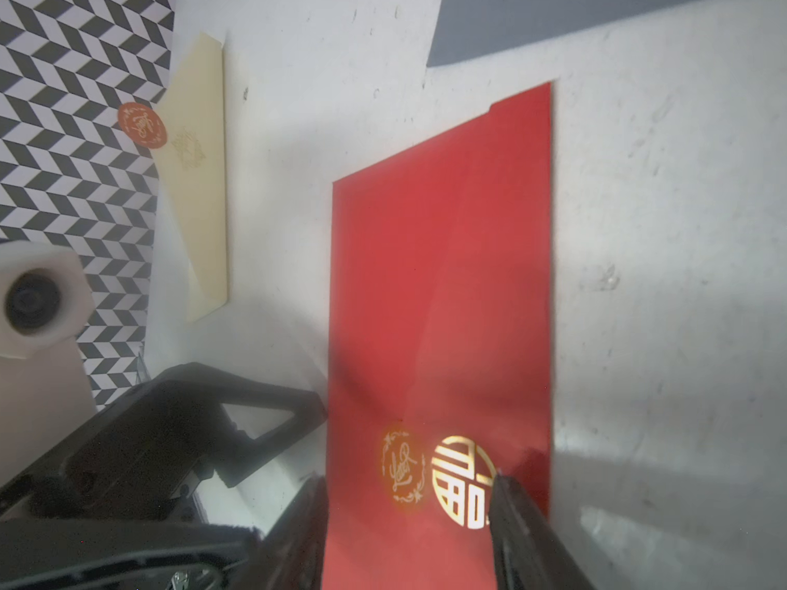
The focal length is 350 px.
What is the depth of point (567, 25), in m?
0.092
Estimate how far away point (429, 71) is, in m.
0.128
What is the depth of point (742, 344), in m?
0.066
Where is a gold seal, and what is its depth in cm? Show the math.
Location: (460, 485)
Endpoints: (454, 520), (469, 438)
Apparent span = sqrt((469 - 454)**2 + (520 - 438)**2) = 83 px
Physical span ~ 2.6 cm
Depth = focal length * physical span / apparent span = 350 * 2.6 / 83 = 11.0 cm
